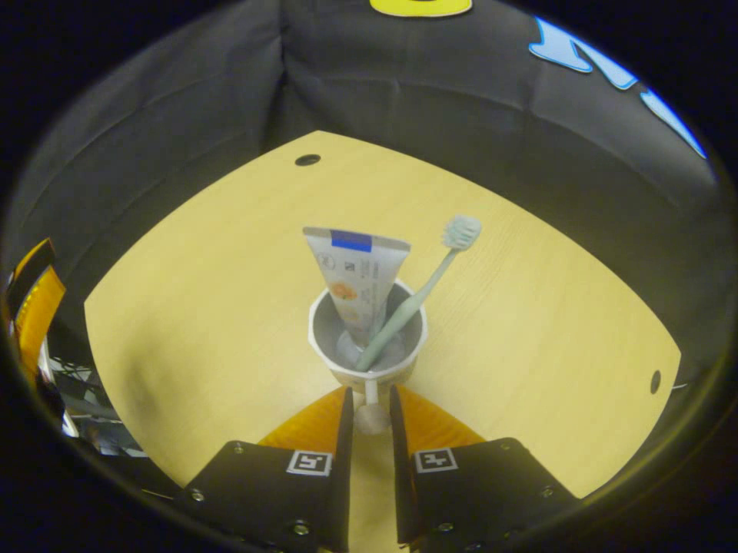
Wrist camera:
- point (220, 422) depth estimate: 18.2 centimeters
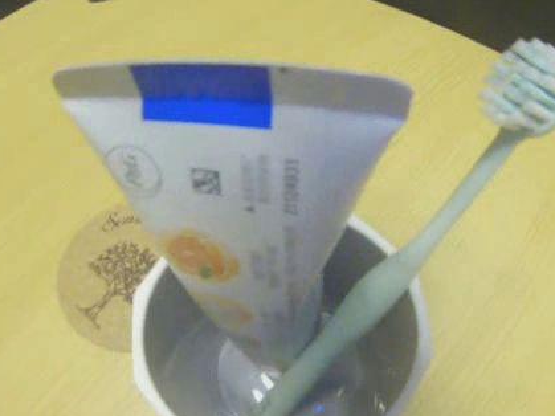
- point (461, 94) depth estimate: 31.0 centimeters
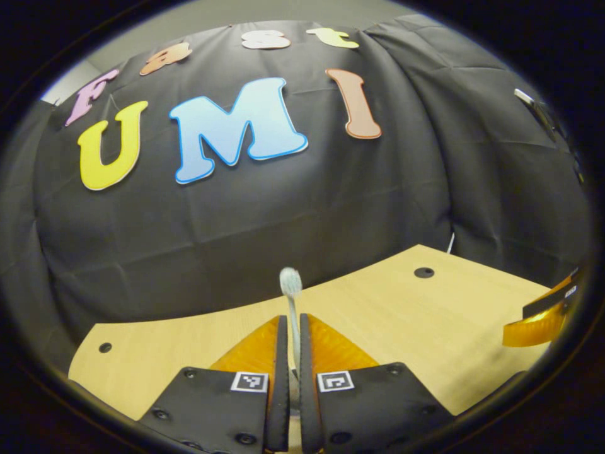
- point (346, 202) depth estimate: 66.3 centimeters
